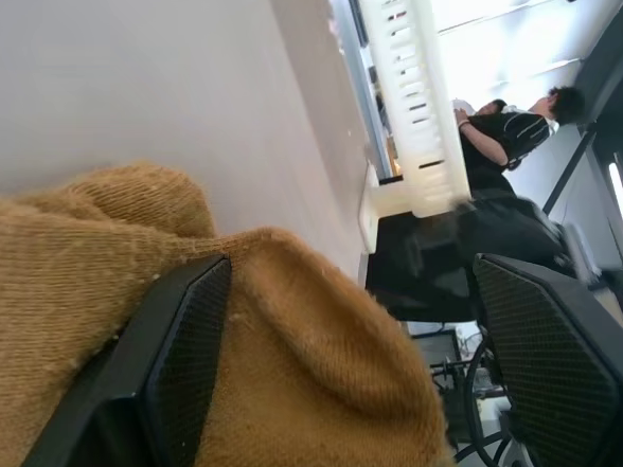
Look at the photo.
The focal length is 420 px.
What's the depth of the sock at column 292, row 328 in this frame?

Approximately 100 millimetres.

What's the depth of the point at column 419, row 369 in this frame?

Approximately 90 millimetres.

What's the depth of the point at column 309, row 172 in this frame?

Approximately 290 millimetres.

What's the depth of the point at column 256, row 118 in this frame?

Approximately 214 millimetres.

